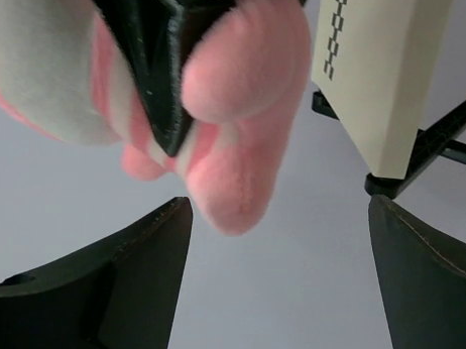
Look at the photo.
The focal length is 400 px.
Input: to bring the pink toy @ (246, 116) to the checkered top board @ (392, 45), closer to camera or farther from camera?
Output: farther
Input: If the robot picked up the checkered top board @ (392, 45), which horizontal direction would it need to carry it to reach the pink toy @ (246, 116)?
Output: left
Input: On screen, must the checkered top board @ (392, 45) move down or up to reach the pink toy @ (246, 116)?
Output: down
